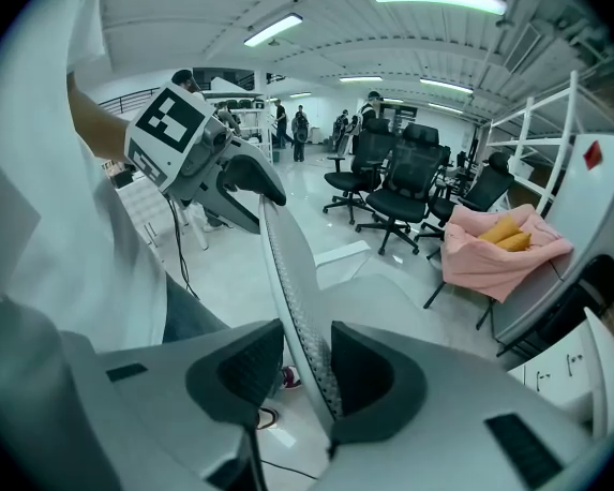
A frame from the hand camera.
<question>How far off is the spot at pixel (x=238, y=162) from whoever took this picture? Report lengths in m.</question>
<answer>0.19 m</answer>
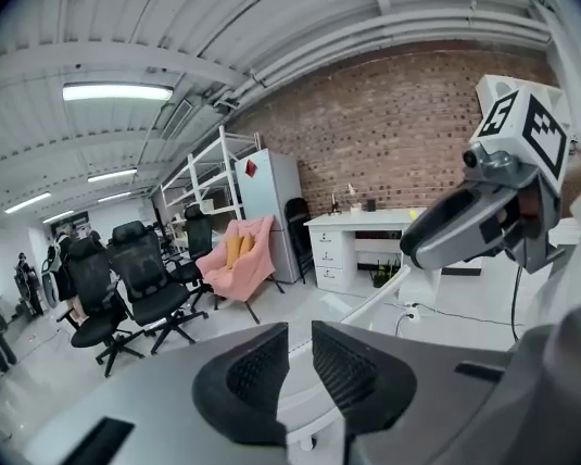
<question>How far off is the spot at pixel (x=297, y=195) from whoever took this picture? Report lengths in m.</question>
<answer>1.97 m</answer>
